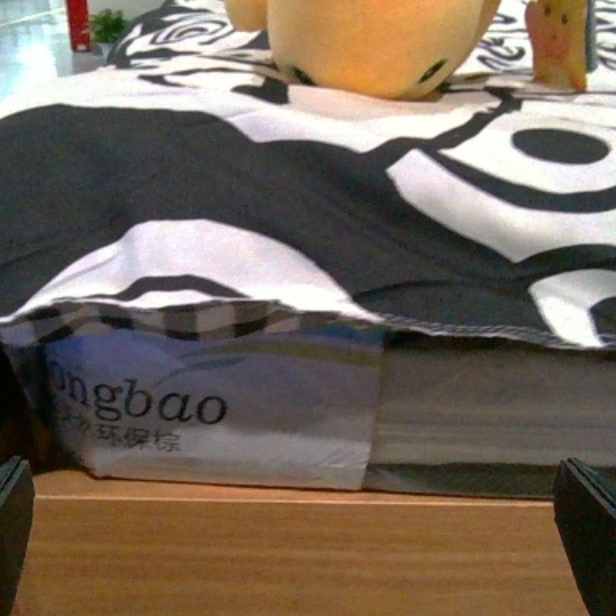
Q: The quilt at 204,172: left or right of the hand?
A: Relative to the end effector, the quilt at 204,172 falls on the left.
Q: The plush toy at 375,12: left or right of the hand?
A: Relative to the end effector, the plush toy at 375,12 falls on the right.
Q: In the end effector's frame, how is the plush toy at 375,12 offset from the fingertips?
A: The TCP reaches the plush toy at 375,12 after a tool-frame translation of 49 mm right, 56 mm up and 221 mm forward.
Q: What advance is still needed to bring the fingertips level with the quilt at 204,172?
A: The approach-axis offset between the TCP and the quilt at 204,172 is 133 mm.
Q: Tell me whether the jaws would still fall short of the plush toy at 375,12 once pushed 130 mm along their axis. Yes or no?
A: yes
